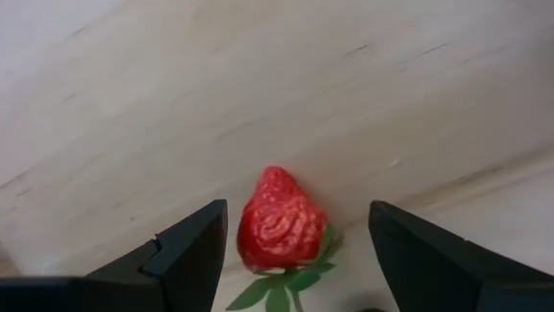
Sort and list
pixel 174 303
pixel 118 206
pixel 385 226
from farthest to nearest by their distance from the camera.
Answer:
pixel 118 206 > pixel 385 226 > pixel 174 303

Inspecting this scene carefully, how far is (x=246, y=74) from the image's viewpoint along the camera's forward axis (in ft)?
0.376

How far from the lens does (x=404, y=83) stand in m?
0.107

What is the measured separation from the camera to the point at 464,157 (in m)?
0.109

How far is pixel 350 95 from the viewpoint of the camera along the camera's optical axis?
111mm

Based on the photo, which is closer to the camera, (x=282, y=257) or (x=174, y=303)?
(x=174, y=303)

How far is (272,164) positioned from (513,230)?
0.089 metres

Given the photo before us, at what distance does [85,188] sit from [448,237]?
14.0 cm

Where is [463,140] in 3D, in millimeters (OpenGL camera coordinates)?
(64, 5, -108)

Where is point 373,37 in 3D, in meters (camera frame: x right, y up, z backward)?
(0.032, 0.040, -0.106)

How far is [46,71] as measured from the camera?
128mm

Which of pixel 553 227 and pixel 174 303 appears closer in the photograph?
pixel 174 303

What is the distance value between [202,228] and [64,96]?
9.6 cm

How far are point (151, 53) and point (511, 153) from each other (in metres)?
0.134

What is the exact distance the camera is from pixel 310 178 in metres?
0.119

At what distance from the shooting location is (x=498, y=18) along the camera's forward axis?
9.8cm

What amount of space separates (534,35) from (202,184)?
124 millimetres

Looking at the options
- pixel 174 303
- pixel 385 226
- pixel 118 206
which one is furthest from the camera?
pixel 118 206

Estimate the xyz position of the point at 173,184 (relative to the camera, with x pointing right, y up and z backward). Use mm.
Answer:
(-43, -12, -128)

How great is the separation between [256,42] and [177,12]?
3.2 cm

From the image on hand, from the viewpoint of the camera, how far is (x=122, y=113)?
12.6cm

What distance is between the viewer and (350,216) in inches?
4.70
